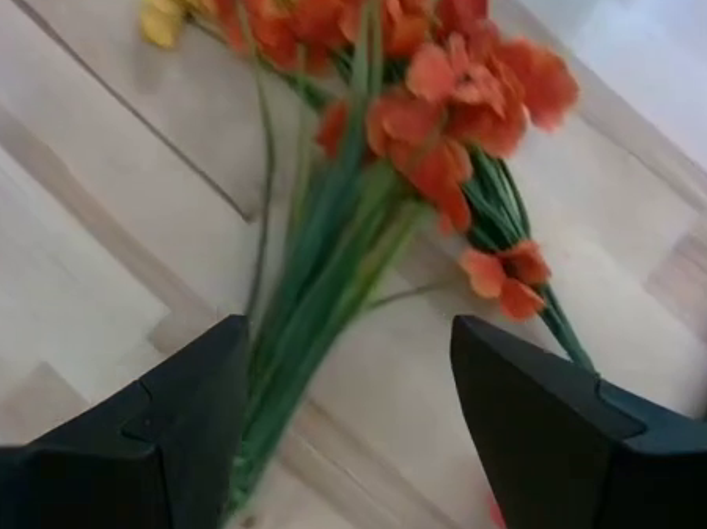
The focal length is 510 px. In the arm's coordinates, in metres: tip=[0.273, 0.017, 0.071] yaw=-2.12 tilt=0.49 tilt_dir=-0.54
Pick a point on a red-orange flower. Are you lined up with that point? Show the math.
Red-orange flower: at (503, 273)
Going straight down, the gripper lands at: (347, 333)
Gap right in the image ≈ 0.054 m
Gap up in the image ≈ 0.020 m
Image right, in the arm's axes = (cos(yaw), sin(yaw)) = (cos(-2.12), sin(-2.12)) = (-0.522, -0.853)
Image up, in the arm's axes = (-sin(yaw), cos(yaw)) = (0.853, -0.522)
Move = gap right × image right + gap up × image up = 0.054 × (-0.522, -0.853) + 0.020 × (0.853, -0.522) = (-0.011, -0.057) m
New position = tip + move = (0.273, 0.017) + (-0.011, -0.057) = (0.262, -0.040) m
Distance to move = √((-0.011)² + (-0.057)²) = 0.058 m
Lined up (within 0.02 m)? 0.058 ≥ 0.02, so no
